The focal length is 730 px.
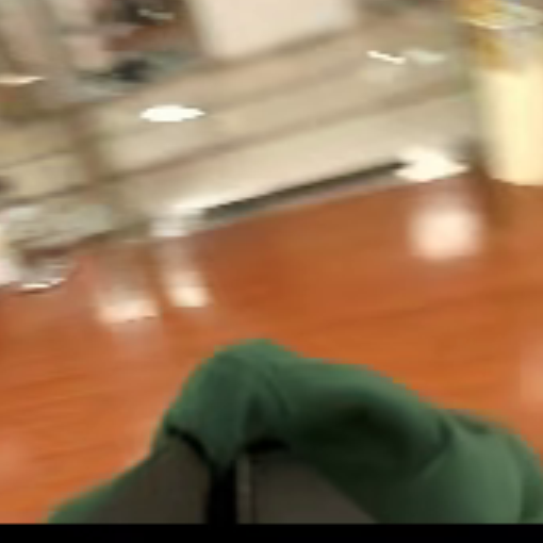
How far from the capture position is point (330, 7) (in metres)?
1.248

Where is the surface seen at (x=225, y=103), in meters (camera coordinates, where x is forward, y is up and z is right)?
(1.328, 0.302, -0.084)

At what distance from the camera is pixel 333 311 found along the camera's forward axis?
1.056m

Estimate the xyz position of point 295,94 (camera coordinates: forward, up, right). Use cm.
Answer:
(131.8, 31.4, 4.2)

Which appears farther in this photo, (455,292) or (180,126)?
(180,126)

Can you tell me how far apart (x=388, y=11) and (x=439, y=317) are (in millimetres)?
557

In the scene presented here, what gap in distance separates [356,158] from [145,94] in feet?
1.316

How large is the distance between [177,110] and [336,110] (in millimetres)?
288

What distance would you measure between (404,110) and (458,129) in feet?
0.333

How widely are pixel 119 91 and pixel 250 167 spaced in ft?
0.908

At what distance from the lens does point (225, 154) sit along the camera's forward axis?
1.373m

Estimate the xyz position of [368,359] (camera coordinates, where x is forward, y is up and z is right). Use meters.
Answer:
(0.944, -0.113, 0.124)

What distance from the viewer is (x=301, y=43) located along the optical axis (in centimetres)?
127.6

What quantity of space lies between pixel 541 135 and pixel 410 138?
23.2 centimetres

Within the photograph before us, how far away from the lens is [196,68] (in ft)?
4.271

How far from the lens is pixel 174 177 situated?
1.397m

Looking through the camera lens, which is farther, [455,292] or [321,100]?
[321,100]

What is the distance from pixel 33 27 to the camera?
1.264m

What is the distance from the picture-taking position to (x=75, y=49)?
1.289 metres

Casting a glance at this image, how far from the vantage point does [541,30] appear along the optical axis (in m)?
1.116
